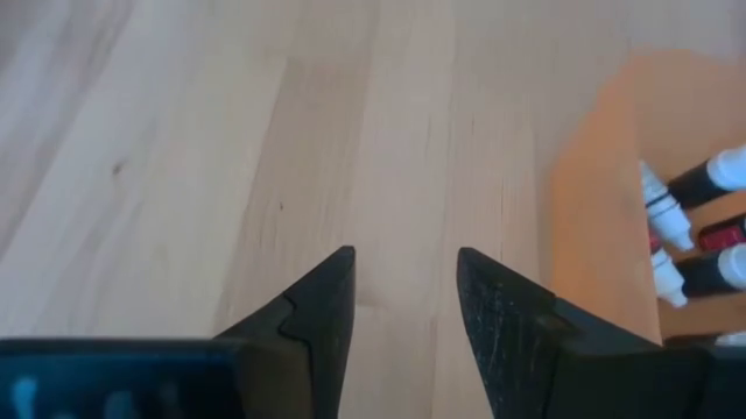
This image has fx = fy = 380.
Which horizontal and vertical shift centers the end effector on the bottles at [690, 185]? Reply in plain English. The planar move that aligns the end effector with the bottles at [690, 185] is 14.5 centimeters to the right and 0.2 centimeters up.
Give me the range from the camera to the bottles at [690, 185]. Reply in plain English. Relative to the camera, the bottles at [690, 185] sits at a depth of 18.4 centimeters.
